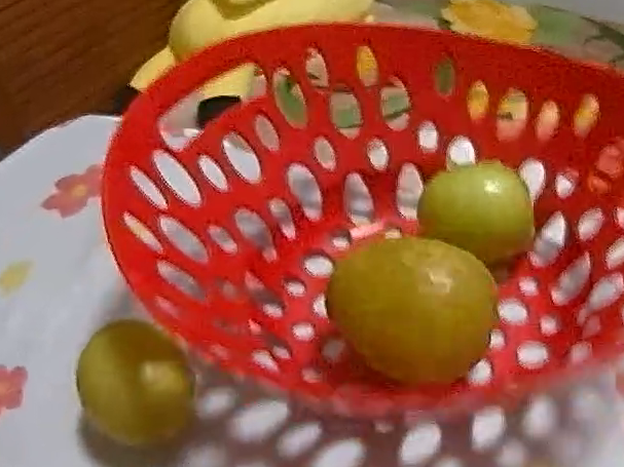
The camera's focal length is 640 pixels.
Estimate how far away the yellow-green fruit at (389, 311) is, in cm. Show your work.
Real size ≈ 6.2 cm
Endpoints: (328, 311), (496, 311)
Size in the image = 496 − 328 = 168 px
Distance from the camera = focal length × real size ÷ size in the image = 640 × 6.2 ÷ 168 = 23.6 cm
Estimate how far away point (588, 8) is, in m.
1.809
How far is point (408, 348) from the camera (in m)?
0.225
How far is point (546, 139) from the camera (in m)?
0.303
